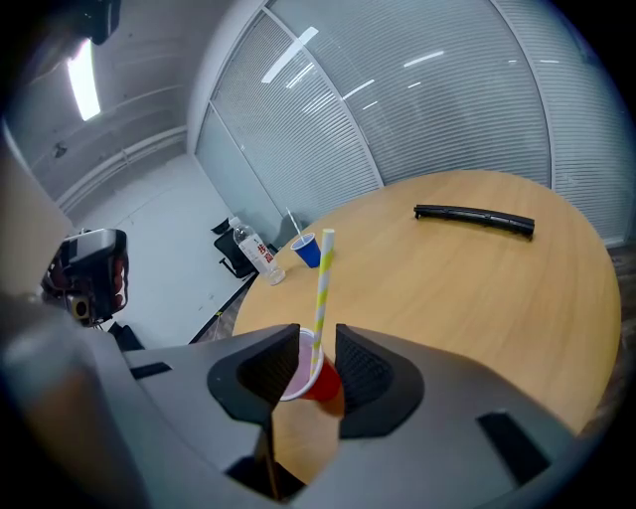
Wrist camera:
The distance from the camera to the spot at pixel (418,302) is 18 cm.
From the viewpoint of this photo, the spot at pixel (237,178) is 164 cm away.
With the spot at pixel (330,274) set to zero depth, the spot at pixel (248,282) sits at 219 cm.
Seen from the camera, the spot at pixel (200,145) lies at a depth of 157 cm.
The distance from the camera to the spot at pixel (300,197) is 135 cm.
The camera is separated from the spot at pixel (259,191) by 158 cm.
